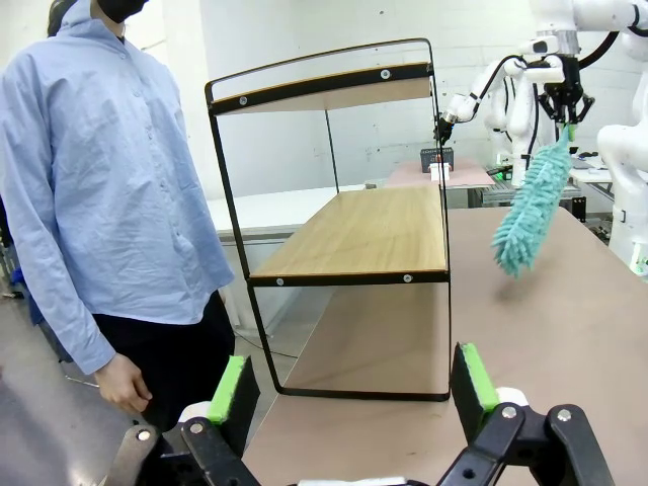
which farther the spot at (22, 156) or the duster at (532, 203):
duster at (532, 203)
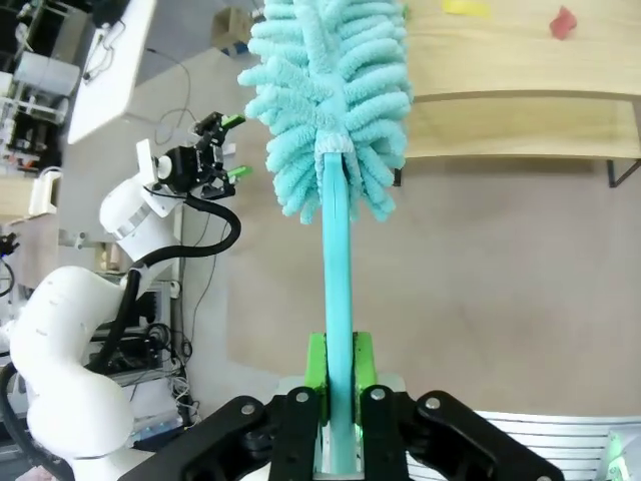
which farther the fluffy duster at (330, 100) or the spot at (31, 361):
spot at (31, 361)
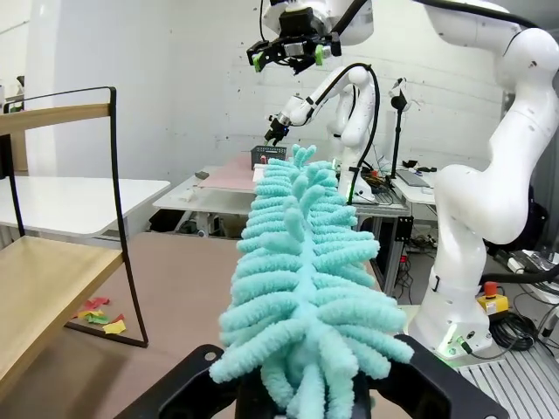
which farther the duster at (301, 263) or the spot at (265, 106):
spot at (265, 106)
